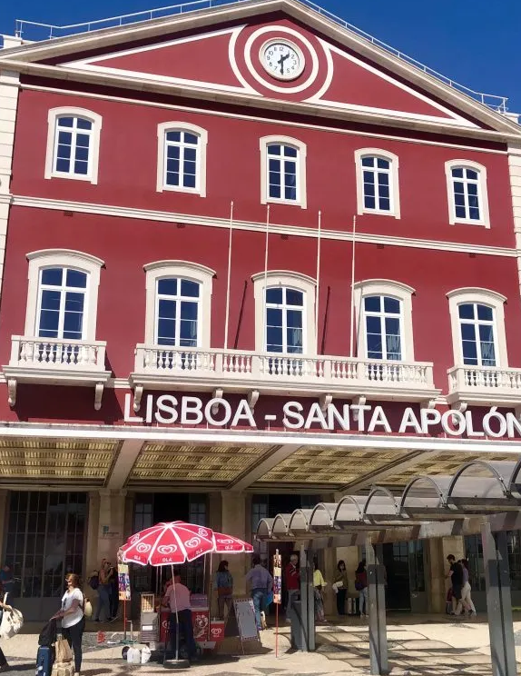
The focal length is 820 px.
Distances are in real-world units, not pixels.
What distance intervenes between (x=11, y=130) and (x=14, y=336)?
6120 millimetres

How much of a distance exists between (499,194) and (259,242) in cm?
826

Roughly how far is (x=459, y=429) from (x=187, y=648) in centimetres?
989

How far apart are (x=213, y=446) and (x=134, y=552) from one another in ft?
14.7

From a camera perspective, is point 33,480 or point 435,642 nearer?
point 435,642

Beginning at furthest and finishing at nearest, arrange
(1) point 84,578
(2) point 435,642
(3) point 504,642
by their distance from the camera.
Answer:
(1) point 84,578, (2) point 435,642, (3) point 504,642

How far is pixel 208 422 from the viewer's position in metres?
20.1

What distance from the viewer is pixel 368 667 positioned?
14.5 m

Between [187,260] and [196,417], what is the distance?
14.9ft

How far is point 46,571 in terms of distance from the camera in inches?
851

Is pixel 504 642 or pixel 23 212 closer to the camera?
pixel 504 642

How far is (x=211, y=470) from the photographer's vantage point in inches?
839

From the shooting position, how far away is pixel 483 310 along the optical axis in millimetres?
24277

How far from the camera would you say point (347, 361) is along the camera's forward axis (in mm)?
21473

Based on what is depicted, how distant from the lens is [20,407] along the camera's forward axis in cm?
1966

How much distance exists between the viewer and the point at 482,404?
22418mm

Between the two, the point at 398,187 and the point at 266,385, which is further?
the point at 398,187

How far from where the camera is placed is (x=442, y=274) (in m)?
24.1

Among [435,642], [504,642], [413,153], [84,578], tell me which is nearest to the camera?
[504,642]

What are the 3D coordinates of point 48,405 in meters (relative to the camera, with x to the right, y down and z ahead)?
(-5.06, 1.61, 19.83)

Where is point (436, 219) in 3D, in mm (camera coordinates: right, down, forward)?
(5308, -3581, 24749)

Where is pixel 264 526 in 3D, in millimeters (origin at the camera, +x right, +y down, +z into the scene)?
(99, 4431, 19516)

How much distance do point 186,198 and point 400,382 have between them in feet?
25.3
